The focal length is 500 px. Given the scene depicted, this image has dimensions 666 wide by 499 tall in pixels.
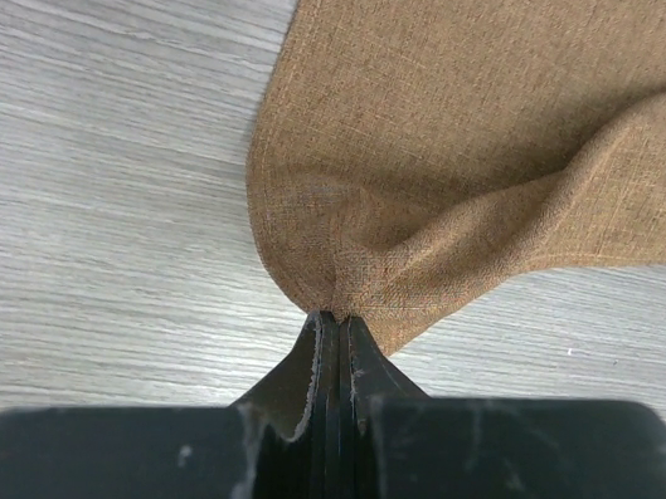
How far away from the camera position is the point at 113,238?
7.80 inches

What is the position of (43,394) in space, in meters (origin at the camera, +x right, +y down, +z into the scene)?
(-0.123, 0.062, 0.211)

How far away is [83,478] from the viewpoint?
3.1cm

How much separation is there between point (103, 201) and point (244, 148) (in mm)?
58

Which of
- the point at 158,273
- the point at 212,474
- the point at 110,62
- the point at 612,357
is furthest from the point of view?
the point at 612,357

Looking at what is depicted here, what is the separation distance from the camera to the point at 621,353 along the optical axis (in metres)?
0.272

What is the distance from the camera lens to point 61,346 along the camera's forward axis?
0.206 meters

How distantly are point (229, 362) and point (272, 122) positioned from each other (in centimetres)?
10.8

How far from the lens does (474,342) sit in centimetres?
24.9

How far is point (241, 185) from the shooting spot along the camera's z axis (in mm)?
203

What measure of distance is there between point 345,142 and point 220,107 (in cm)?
5.1

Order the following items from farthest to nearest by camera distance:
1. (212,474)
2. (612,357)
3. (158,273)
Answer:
(612,357) > (158,273) > (212,474)

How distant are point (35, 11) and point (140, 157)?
0.186ft

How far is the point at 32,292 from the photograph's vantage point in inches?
7.78

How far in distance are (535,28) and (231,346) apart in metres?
0.191

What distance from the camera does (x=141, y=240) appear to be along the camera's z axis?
201mm

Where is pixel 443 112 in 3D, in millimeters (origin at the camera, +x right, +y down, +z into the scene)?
(47, -59, 211)

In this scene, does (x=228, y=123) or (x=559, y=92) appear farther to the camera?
(x=559, y=92)

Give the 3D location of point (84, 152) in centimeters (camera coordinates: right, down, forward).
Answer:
(-9.2, -3.6, 18.7)

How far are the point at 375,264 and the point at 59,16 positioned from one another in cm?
14.0

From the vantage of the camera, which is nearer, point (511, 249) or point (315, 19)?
point (315, 19)

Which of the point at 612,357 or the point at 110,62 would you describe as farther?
the point at 612,357

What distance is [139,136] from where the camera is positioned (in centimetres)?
18.9
